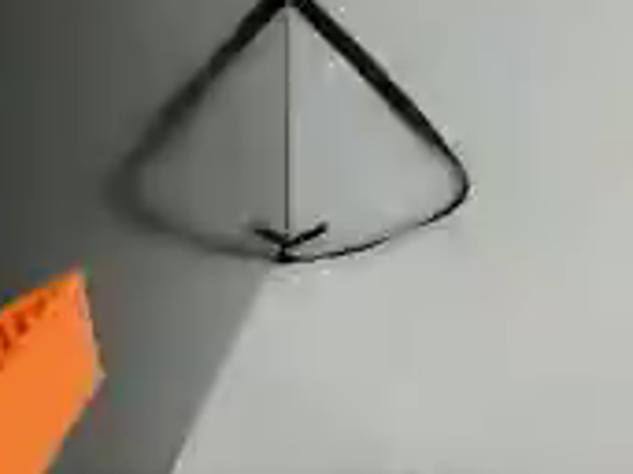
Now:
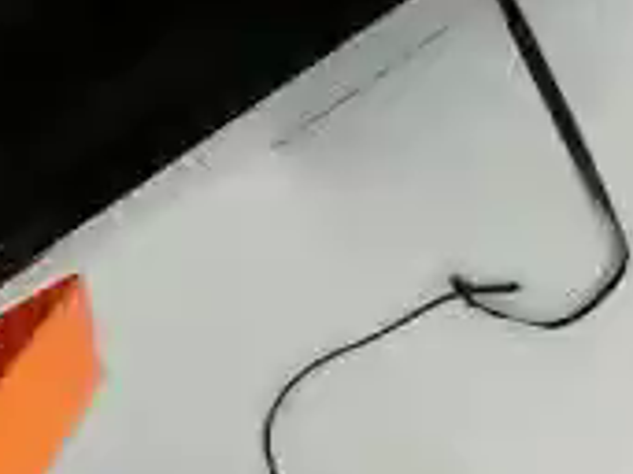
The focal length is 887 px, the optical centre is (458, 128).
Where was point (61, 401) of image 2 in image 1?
moved
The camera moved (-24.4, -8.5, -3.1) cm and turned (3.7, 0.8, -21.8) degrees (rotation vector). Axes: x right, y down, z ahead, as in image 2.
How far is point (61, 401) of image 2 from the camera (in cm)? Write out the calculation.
Match in image 1: it moved, so can't triangulate
Depth ≈ 16.4 cm
